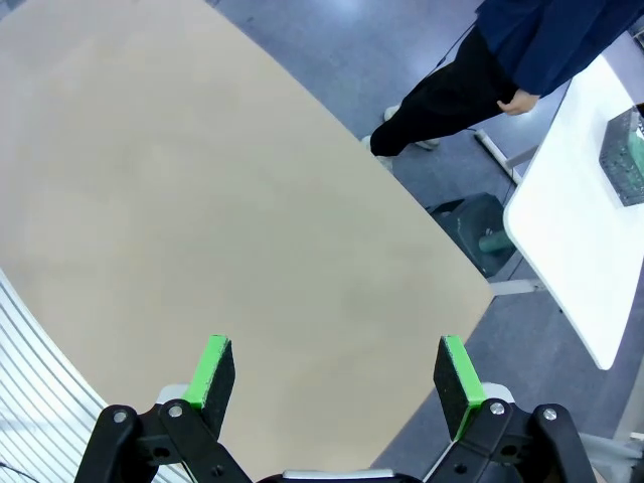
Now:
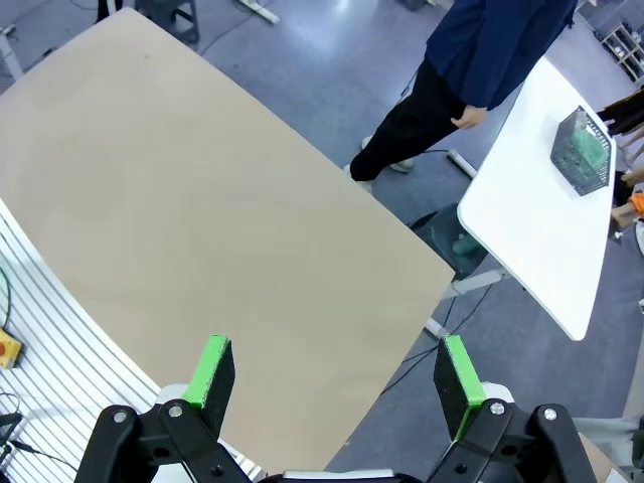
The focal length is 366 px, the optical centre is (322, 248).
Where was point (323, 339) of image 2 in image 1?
[333, 376]
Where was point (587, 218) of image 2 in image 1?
[628, 233]
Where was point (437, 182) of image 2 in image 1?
[461, 164]
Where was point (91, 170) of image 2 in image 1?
[52, 143]
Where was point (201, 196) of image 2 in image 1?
[187, 182]
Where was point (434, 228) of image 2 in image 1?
[460, 221]
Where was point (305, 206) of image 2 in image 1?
[323, 202]
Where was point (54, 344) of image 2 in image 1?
[16, 349]
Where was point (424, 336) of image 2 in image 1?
hidden
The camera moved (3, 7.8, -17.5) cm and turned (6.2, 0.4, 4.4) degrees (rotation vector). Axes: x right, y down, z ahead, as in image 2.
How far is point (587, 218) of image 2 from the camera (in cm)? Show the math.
Same point in image 1: (628, 233)
Lens distortion: too large to triangulate
Estimated depth ≈ 107.6 cm
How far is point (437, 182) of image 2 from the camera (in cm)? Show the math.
Same point in image 1: (461, 164)
Lens distortion: too large to triangulate
Estimated depth ≈ 201.7 cm
